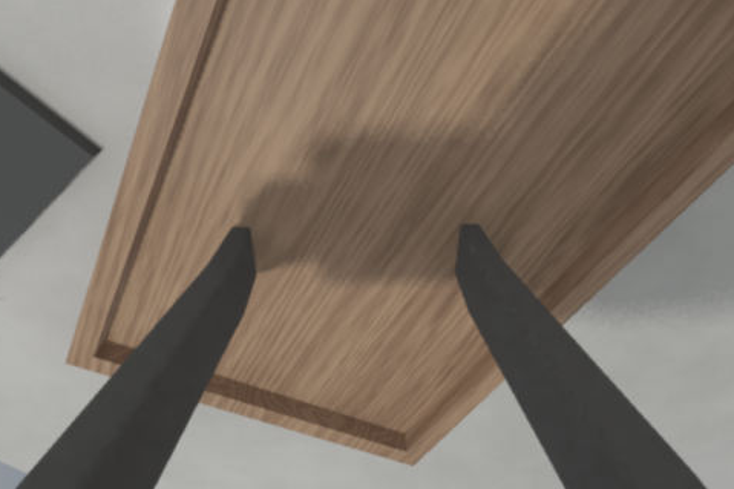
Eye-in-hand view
In the end effector's frame, what displacement reaches the tray @ (x=448, y=91)? Measure in metres. Digits only. Positive means right and down and forward. +0.025, -0.052, -0.001
find the forward offset of the spot at (x=547, y=466) from the fingertips along the gripper's pointing direction
Measure in metres. Digits only. 0.011
Shift needed to aim at the spot at (x=601, y=311), excluding any forward motion? Measure in metres. Digits only. Use signs: + is right and down. +0.090, +0.032
How far does the spot at (x=547, y=466) sit to either side of the jaws? Measure in metres. Digits only. Use signs: + is right. +0.093
Depth of the spot at (x=601, y=311) from the viewer? Measure in metres. Digits only. 0.157
For the spot at (x=547, y=466), give the up-or-down offset from the gripper's boresight in the wrist image. Measure in metres. Digits only. Use signs: + is down. +0.134
